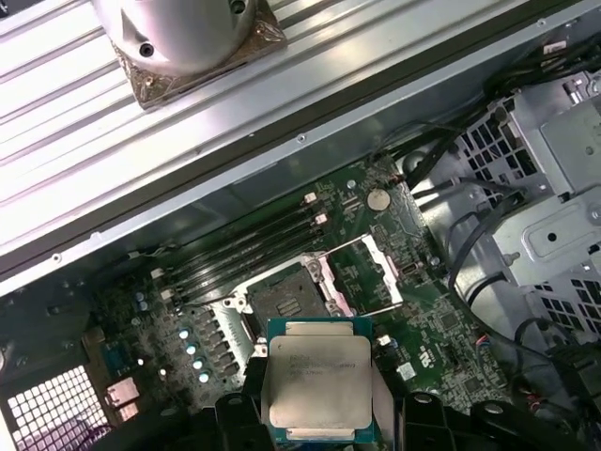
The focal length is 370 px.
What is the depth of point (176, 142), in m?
0.37
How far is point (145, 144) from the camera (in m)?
0.37
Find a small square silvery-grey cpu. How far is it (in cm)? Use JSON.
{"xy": [320, 373], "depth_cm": 15.4}
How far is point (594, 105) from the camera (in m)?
0.26
